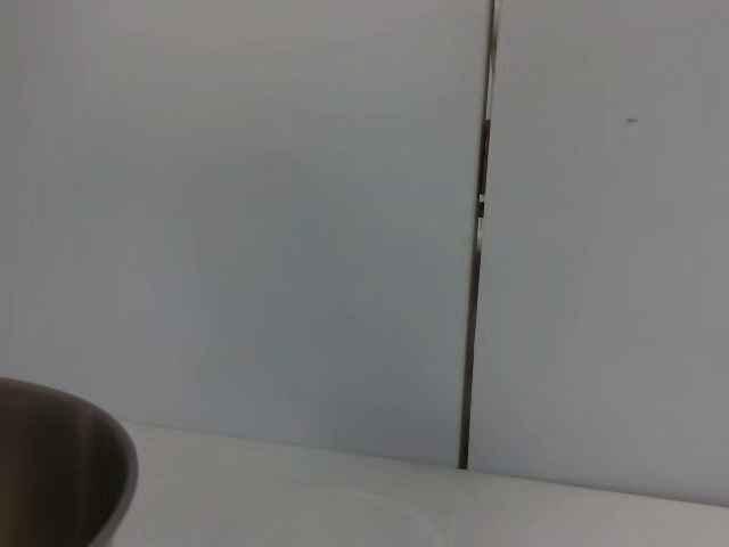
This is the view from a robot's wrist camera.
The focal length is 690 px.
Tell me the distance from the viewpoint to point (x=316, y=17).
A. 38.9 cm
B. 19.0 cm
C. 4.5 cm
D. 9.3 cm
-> A
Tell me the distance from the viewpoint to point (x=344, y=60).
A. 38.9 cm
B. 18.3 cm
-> A
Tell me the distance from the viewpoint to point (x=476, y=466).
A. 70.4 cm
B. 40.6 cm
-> B
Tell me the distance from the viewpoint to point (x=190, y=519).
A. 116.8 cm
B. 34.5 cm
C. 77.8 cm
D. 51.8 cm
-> B
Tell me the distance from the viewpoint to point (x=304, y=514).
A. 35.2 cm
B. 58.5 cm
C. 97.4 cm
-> A
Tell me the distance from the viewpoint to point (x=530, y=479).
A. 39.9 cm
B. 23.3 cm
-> A
